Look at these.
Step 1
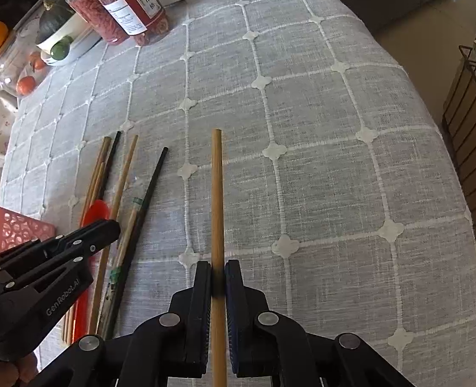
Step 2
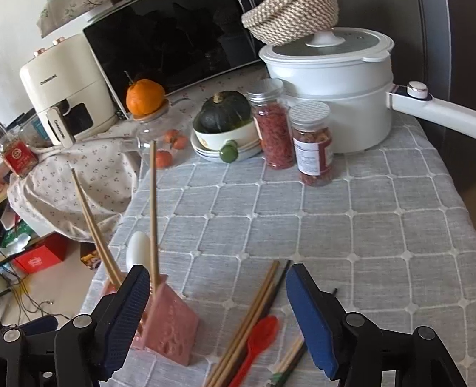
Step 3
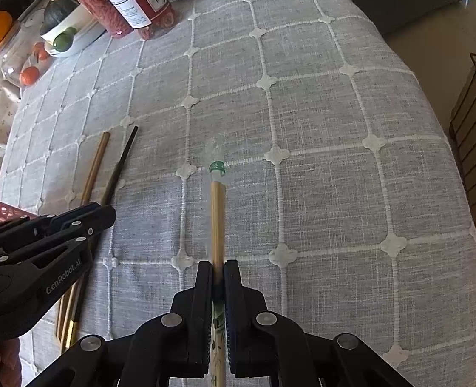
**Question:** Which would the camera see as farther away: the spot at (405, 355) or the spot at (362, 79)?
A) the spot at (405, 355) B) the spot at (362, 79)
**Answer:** B) the spot at (362, 79)

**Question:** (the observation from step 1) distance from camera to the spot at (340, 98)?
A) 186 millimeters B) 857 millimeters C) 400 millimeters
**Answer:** A) 186 millimeters

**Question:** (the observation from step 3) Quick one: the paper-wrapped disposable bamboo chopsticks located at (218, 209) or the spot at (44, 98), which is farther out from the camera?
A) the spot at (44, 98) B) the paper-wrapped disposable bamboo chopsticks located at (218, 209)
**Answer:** A) the spot at (44, 98)

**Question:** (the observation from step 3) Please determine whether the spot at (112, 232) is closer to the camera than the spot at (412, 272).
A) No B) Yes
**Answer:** A) No

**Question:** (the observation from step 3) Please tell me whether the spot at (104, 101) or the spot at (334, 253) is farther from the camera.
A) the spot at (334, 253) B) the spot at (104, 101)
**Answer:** B) the spot at (104, 101)

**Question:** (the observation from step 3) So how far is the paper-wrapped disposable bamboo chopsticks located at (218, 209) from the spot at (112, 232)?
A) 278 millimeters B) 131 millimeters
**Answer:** B) 131 millimeters

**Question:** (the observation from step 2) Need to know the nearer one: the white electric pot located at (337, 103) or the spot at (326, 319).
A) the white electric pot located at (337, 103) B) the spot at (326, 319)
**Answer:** B) the spot at (326, 319)

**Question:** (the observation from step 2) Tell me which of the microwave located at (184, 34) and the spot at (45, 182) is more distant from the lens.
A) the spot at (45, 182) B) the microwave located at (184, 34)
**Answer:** A) the spot at (45, 182)

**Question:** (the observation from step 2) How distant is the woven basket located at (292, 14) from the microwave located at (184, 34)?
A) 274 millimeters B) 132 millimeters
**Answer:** A) 274 millimeters

